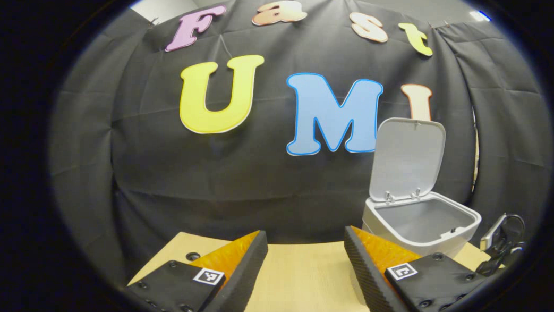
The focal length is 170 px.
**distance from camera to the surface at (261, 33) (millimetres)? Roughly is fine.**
About 558 mm.

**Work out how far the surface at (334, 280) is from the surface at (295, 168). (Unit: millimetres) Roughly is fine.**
About 455 mm.

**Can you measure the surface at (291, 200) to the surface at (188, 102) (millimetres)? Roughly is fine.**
About 592 mm.

